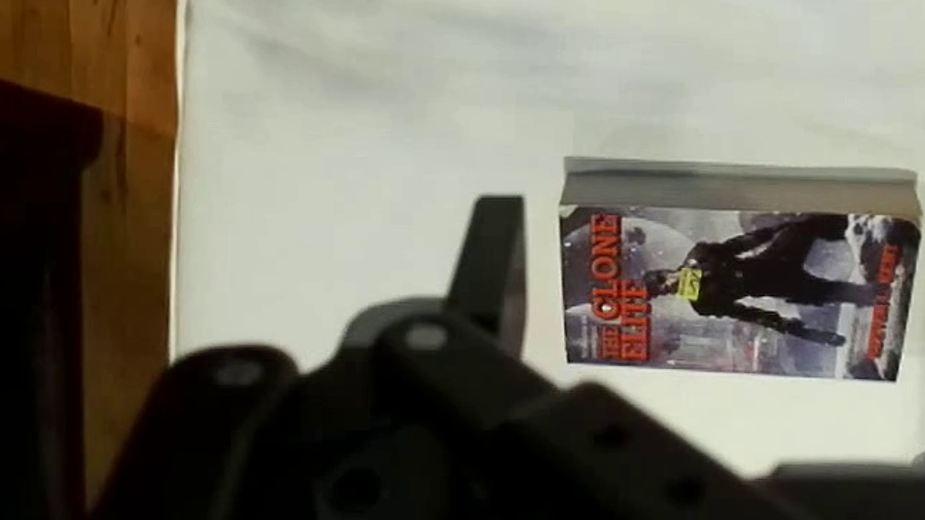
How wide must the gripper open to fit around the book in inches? 4 inches.
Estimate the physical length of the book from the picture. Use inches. 7 inches.
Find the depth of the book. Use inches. 20 inches.
